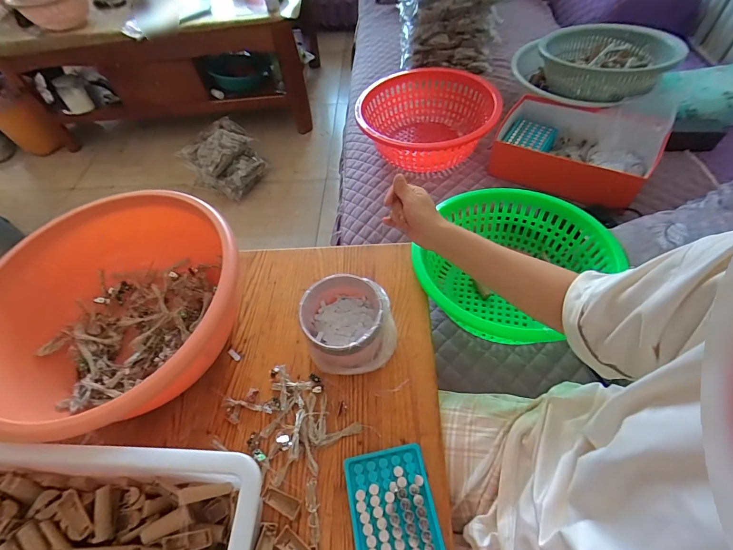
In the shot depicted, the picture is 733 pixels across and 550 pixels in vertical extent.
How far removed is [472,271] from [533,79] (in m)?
0.814

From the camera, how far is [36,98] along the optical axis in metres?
1.634

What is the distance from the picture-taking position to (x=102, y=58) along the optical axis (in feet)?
4.834

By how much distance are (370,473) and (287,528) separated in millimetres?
114

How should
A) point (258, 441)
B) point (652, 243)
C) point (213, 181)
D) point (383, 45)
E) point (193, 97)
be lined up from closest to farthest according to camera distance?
point (258, 441)
point (652, 243)
point (383, 45)
point (213, 181)
point (193, 97)

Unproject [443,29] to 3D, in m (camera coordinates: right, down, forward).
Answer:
(0.222, -0.713, 1.040)

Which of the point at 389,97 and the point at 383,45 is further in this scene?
the point at 383,45

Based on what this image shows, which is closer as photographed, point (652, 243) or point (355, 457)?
point (355, 457)

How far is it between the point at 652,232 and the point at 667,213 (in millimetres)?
83

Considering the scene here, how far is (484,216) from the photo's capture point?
2.370 ft

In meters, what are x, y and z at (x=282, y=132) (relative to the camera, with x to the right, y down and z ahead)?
(-0.413, -0.700, 1.755)

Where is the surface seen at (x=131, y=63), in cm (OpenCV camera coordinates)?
(-97.2, -87.8, 148.5)

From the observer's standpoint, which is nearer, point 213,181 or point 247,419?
point 247,419

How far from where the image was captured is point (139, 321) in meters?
0.569

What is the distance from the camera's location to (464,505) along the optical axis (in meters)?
0.453

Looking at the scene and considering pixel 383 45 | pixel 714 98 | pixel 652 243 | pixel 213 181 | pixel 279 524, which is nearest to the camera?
pixel 279 524

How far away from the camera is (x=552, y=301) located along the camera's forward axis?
1.479ft

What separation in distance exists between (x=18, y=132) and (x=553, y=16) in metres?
2.492

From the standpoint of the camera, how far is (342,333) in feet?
1.741

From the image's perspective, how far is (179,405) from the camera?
1.739 feet

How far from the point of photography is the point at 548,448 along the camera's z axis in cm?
42.0

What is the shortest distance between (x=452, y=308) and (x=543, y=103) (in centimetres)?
63.0

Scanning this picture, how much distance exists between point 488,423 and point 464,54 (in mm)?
1076
